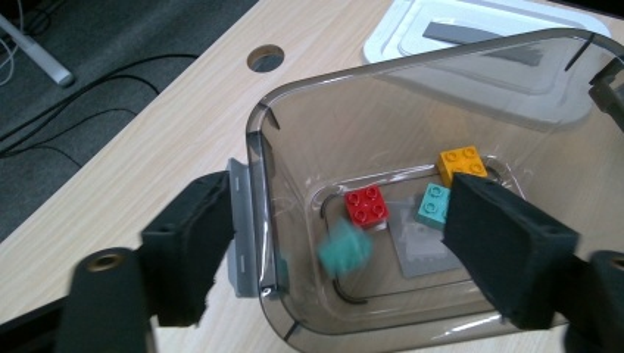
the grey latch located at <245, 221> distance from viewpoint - 7.9 in
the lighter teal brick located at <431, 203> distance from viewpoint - 10.7 in
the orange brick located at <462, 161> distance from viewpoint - 11.3 in
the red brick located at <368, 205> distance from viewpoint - 11.0 in
